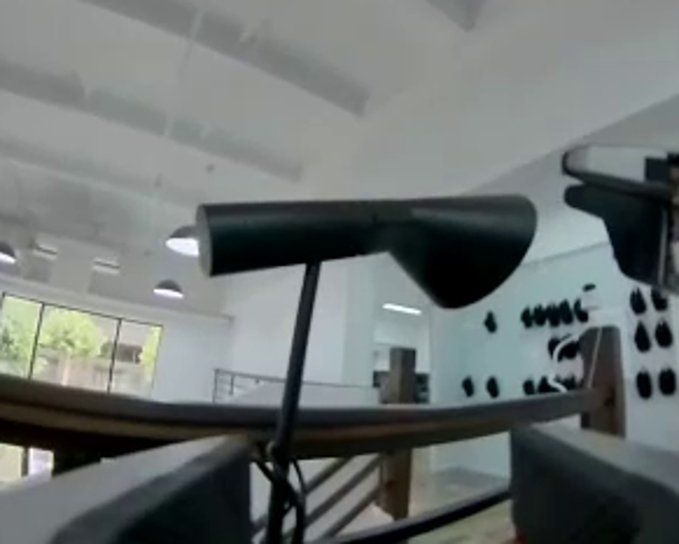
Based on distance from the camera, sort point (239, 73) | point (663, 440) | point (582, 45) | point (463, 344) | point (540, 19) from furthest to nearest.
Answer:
point (463, 344), point (239, 73), point (663, 440), point (540, 19), point (582, 45)

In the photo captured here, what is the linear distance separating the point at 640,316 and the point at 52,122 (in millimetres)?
6886

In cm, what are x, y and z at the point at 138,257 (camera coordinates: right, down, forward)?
(-397.0, -26.0, 653.5)

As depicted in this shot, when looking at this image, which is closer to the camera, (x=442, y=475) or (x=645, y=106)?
(x=645, y=106)

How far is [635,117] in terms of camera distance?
126.0 cm

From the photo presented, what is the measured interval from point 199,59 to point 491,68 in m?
2.694

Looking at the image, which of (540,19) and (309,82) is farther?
(309,82)

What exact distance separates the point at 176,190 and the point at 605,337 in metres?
5.699

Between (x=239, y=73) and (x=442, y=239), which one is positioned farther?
(x=239, y=73)

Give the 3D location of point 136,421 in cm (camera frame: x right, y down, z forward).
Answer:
(-26.3, 19.2, 40.8)

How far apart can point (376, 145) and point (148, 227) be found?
4912 mm

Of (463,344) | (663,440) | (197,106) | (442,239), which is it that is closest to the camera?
(442,239)

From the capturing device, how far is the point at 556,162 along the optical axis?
1.690 meters

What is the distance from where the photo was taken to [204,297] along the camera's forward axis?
7.174 meters

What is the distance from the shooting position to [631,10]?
3.989 feet

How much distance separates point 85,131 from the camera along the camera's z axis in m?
3.900

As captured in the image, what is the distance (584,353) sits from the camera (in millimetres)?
1341

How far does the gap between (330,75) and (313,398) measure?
9.818ft

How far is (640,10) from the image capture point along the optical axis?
1171 millimetres

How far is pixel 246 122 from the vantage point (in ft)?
12.897

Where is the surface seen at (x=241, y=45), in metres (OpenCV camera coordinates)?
(-0.945, -2.099, 2.904)

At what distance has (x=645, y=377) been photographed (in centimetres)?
240.1

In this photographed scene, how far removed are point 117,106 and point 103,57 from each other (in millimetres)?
733
